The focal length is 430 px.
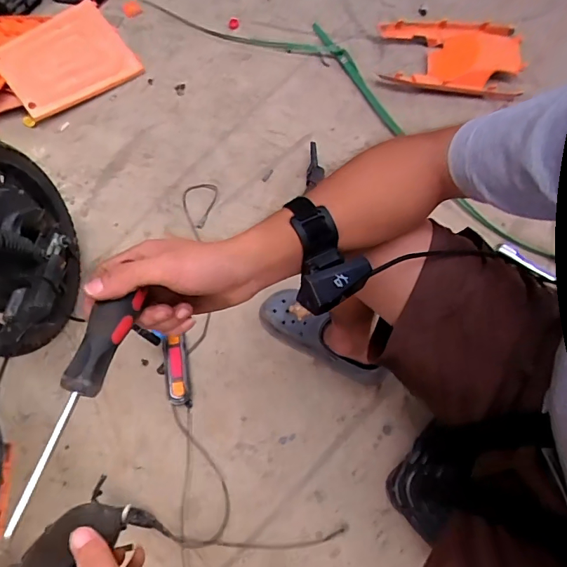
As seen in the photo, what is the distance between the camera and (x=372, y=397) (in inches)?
32.97

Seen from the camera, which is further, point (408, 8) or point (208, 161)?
point (408, 8)

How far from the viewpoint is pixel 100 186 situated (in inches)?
44.58

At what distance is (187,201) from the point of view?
1.095 m

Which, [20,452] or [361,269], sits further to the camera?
[20,452]

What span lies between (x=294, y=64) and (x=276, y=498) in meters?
1.195

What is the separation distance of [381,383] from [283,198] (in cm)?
52.5

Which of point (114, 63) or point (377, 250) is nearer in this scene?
point (377, 250)

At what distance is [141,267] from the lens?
317 millimetres

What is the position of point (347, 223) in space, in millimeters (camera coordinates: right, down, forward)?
(58, -54, 390)

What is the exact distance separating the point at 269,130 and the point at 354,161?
0.831 m

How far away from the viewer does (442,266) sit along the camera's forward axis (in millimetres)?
455

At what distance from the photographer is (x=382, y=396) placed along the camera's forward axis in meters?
0.830

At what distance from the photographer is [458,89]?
1.153 meters

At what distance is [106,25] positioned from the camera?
1.356m

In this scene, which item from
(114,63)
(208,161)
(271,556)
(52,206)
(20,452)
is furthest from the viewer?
(114,63)

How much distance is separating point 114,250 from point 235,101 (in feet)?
1.855

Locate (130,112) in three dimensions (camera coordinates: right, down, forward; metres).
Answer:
(-0.444, -0.495, 1.248)

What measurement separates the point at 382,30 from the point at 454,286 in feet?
3.634

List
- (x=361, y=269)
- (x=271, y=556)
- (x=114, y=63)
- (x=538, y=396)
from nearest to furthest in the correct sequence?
1. (x=361, y=269)
2. (x=538, y=396)
3. (x=271, y=556)
4. (x=114, y=63)

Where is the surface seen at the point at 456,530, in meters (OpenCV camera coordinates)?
(0.187, 0.266, 0.466)

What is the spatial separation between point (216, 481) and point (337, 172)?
612 millimetres

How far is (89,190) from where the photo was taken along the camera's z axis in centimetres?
112.6
